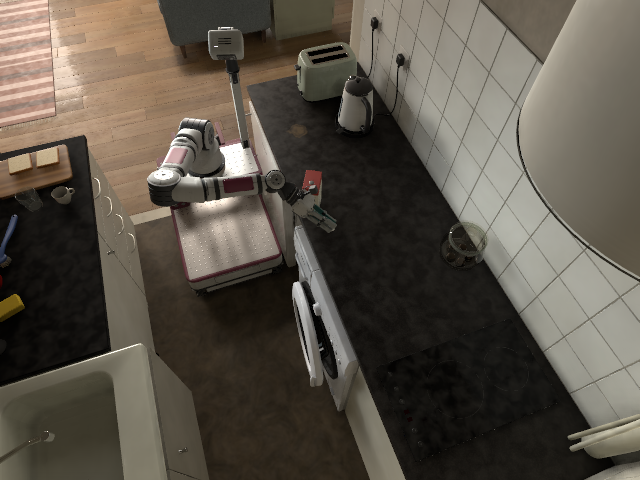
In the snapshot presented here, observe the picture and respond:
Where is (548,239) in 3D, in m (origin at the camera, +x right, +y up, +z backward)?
(0.677, 0.001, -1.312)

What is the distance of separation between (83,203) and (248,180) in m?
0.882

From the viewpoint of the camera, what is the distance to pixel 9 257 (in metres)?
1.725

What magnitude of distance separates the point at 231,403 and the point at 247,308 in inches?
20.55

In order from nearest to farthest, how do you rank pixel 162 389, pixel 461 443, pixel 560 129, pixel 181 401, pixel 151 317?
1. pixel 560 129
2. pixel 461 443
3. pixel 162 389
4. pixel 181 401
5. pixel 151 317

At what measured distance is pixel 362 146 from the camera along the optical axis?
1979mm

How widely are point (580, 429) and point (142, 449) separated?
4.453 ft

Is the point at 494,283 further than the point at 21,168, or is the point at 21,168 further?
the point at 21,168

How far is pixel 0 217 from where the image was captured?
6.015 ft

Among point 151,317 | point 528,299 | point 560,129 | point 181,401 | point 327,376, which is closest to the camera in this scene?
point 560,129

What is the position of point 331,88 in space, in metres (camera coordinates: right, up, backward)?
(0.054, 0.710, -2.077)

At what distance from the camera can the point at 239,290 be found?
2591mm

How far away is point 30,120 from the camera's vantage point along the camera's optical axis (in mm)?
3291

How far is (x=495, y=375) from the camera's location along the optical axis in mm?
1440

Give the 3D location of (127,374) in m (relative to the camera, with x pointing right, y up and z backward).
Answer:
(-0.653, -0.456, -1.503)

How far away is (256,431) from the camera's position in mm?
2187

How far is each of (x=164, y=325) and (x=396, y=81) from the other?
175.9cm

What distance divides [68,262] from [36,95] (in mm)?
2420

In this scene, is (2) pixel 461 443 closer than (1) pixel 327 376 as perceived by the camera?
Yes

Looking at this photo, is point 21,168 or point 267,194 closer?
point 21,168

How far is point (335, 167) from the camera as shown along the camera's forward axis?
1.910 m

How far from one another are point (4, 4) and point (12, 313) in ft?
12.824

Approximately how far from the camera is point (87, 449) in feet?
4.996
